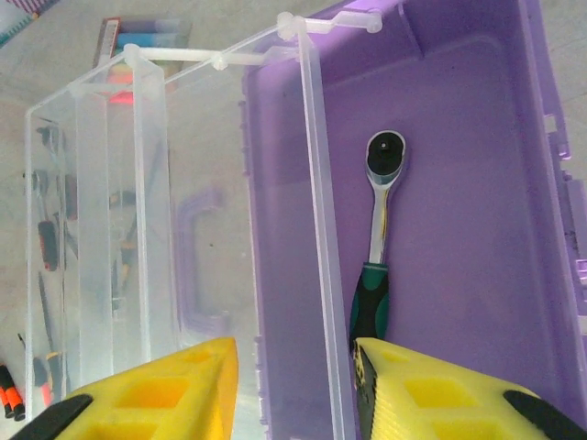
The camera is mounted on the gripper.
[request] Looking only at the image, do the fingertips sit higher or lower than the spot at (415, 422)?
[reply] Higher.
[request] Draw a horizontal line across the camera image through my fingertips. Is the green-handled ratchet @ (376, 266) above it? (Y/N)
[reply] Y.
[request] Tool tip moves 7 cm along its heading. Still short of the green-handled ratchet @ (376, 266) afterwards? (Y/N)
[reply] Y.
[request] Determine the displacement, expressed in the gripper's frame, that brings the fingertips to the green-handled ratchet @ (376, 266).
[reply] Right by 55 mm, down by 59 mm, forward by 132 mm.
